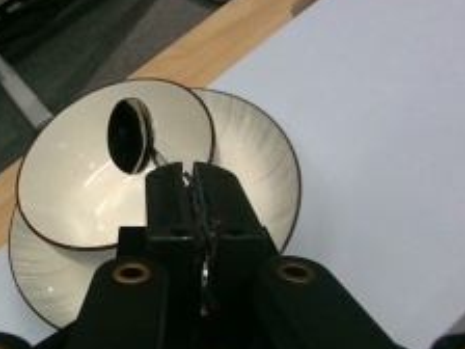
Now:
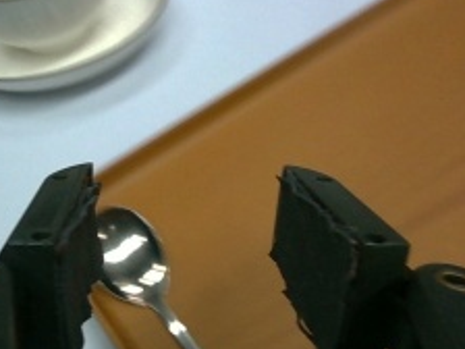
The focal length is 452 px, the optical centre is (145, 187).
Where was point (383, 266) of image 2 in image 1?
on the gripper
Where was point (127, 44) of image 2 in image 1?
hidden
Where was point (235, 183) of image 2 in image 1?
out of view
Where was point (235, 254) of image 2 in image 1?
out of view
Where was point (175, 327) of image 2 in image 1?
out of view
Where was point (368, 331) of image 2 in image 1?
on the gripper
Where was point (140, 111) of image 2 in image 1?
out of view
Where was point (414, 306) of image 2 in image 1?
on the gripper
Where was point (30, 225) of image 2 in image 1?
on the gripper
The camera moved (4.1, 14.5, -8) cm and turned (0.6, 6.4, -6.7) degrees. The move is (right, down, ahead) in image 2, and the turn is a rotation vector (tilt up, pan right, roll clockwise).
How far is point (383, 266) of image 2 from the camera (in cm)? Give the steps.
In image 1: it moves with the camera, so can't triangulate
Estimated depth ≈ 7.3 cm
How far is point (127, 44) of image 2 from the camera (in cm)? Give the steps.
In image 1: hidden, so can't triangulate
Estimated depth ≈ 30.4 cm
